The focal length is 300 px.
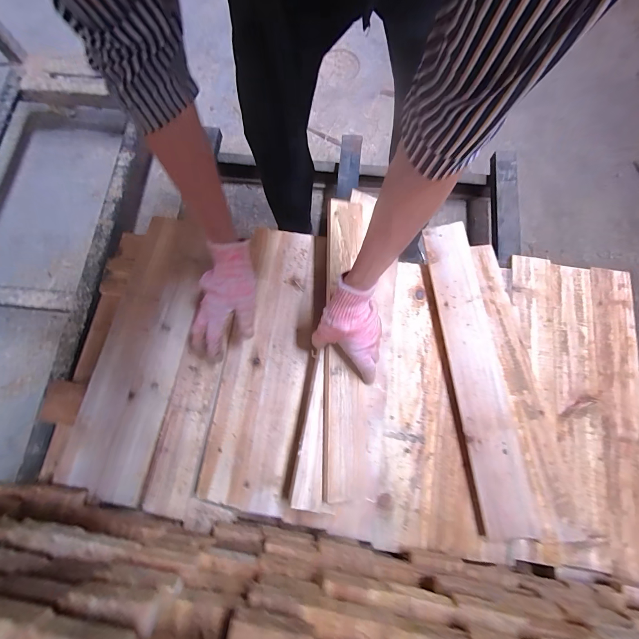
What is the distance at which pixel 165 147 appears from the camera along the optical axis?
33.3 cm

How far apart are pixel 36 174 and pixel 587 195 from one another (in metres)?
1.957

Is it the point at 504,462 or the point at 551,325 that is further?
the point at 551,325

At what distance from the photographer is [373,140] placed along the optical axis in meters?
1.082

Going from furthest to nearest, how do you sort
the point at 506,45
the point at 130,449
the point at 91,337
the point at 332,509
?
1. the point at 91,337
2. the point at 130,449
3. the point at 332,509
4. the point at 506,45

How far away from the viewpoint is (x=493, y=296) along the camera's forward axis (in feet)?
1.773

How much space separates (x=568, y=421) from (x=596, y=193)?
3.285ft

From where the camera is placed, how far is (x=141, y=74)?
0.289 m

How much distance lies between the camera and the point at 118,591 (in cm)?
27.2

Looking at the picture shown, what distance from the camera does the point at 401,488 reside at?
1.591 feet

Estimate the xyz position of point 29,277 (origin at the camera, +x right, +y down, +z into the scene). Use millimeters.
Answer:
(-935, -136, 972)

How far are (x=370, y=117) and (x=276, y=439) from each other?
114.8 centimetres

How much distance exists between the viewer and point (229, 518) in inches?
19.17

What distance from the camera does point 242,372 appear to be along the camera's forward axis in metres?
0.535

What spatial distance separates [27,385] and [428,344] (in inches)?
45.77

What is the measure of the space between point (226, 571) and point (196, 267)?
0.470m

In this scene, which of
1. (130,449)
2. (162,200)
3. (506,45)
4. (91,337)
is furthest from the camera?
(162,200)

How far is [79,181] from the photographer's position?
3.515 ft

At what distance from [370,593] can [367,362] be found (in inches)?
10.45

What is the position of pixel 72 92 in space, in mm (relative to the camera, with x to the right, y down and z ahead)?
(-808, -741, 986)

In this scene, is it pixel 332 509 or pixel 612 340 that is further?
pixel 612 340

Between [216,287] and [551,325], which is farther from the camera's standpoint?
[551,325]

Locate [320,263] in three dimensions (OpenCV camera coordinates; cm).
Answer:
(0.2, -10.9, 59.1)
